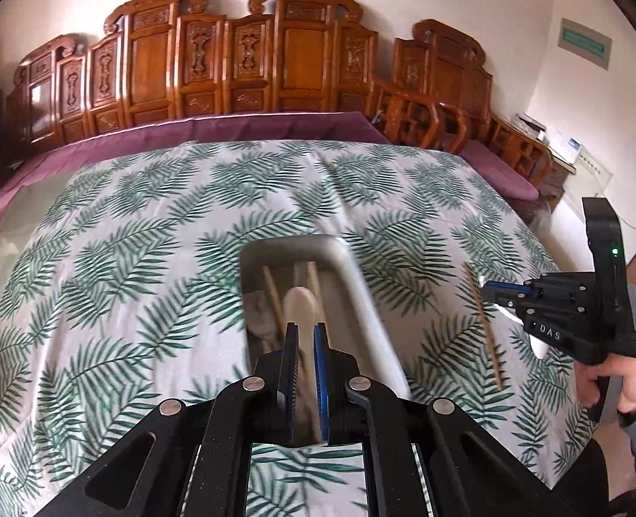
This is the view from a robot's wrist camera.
**hey which is further back, the leaf-print cloth located at 132,273 or the spot at 517,140**
The spot at 517,140 lies farther out.

**hey which is further back, the grey tray located at 364,299 or the wooden chopstick located at 484,326**
The wooden chopstick lies farther out.

**hey which is further back, the smooth wooden spoon located at 303,308 or the spot at 479,119**
The spot at 479,119 lies farther out.

**hey which is further back, the spot at 255,284 or the spot at 317,75**
The spot at 317,75 lies farther out.

**hey which is further back, the spot at 277,160 or the spot at 236,94**
The spot at 236,94 lies farther out.

**dist the smooth wooden spoon located at 303,308 to the leaf-print cloth located at 132,273? Measure in inches. A rough figure will do.**
Looks like 9 inches.

